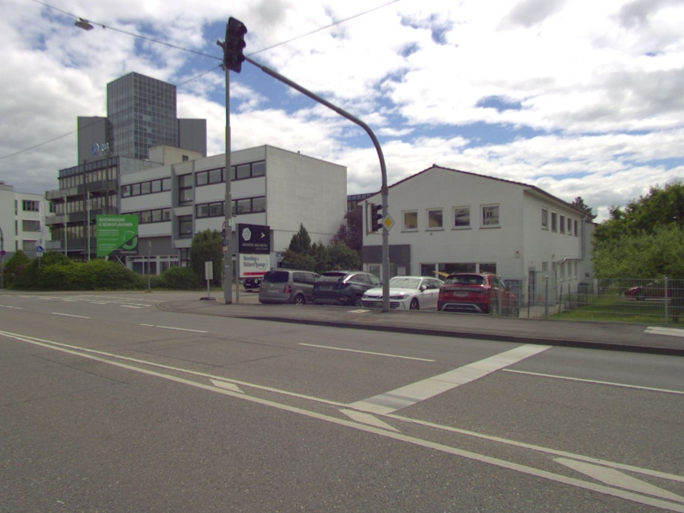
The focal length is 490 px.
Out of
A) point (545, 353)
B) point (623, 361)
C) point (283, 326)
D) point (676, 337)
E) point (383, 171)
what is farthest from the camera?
point (383, 171)

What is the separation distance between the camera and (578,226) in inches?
1772

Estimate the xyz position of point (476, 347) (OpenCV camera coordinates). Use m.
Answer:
(2.59, 1.71, 9.70)

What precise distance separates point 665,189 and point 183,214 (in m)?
45.5

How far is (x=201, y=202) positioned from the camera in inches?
2099

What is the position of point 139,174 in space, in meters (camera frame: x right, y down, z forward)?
(-25.45, -10.00, 59.85)

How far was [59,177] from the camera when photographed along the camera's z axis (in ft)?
233

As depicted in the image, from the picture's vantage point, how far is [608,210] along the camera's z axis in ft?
97.5

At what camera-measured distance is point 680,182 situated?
25.6 meters

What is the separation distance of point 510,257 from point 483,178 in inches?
192

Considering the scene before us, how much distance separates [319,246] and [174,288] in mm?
16624

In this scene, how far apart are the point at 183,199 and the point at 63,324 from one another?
46477 millimetres

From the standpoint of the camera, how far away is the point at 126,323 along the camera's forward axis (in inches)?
537

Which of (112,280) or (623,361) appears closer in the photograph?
(623,361)

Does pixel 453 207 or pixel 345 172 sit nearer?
pixel 453 207

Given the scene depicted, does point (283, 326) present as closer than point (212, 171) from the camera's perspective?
Yes

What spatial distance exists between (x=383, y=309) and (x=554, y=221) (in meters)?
25.9

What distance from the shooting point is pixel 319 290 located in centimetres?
1847

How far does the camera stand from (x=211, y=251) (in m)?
37.0

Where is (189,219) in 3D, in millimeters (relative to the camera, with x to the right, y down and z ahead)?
(-18479, -4337, 58319)

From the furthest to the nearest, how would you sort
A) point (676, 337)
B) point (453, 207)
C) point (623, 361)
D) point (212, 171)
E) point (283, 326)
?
point (212, 171)
point (453, 207)
point (283, 326)
point (676, 337)
point (623, 361)

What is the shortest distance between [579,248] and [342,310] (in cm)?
3577

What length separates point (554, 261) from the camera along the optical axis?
37137 millimetres
